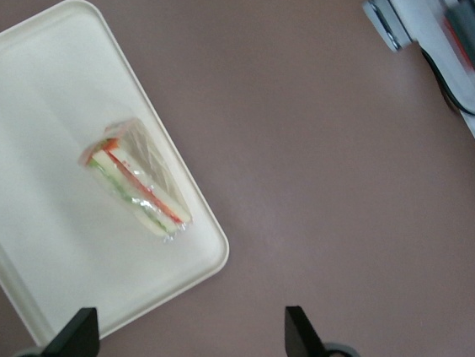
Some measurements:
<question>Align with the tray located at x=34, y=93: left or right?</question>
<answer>left</answer>
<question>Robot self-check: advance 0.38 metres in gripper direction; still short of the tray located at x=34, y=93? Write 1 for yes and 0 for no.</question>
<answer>0</answer>
